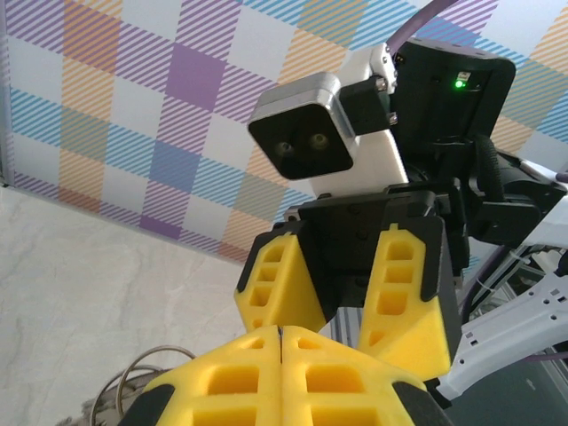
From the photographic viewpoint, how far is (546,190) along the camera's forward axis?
0.24 m

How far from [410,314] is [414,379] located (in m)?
0.06

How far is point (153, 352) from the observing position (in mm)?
483

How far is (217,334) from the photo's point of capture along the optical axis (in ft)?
1.79

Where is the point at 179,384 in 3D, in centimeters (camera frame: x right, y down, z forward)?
(-1.8, 3.1, 6.3)

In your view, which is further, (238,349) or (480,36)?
(480,36)

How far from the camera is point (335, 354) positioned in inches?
2.90

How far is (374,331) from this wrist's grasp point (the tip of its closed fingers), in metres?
0.04

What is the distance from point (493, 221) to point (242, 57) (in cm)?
46.9

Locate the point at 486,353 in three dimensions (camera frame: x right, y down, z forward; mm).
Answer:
(239, 160, 396)

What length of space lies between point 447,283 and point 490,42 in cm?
55.7

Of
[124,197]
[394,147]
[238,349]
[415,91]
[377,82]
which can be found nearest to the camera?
[238,349]

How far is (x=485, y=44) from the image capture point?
53.2cm

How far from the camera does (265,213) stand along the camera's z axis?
71.5cm

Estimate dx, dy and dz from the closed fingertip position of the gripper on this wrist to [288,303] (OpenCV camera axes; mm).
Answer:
(4, 6, 68)

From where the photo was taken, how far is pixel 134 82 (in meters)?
0.60

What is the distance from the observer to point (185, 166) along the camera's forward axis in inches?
26.49

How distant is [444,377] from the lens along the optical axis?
0.41 m

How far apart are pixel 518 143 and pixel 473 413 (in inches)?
18.84

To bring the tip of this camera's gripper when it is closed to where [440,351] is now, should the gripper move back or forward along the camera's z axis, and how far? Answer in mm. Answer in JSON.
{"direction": "forward", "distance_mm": 30}

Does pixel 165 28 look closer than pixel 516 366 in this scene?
Yes

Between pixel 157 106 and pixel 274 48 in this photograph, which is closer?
pixel 274 48

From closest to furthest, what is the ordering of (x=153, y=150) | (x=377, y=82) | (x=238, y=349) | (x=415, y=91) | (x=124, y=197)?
(x=238, y=349), (x=377, y=82), (x=415, y=91), (x=153, y=150), (x=124, y=197)

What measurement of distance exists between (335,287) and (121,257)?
0.50 m

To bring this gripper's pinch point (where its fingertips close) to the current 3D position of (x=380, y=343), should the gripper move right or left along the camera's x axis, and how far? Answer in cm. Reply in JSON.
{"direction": "right", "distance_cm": 3.4}

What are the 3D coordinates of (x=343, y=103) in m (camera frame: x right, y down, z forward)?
(0.028, -0.048, 0.150)

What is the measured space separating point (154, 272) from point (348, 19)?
517 millimetres
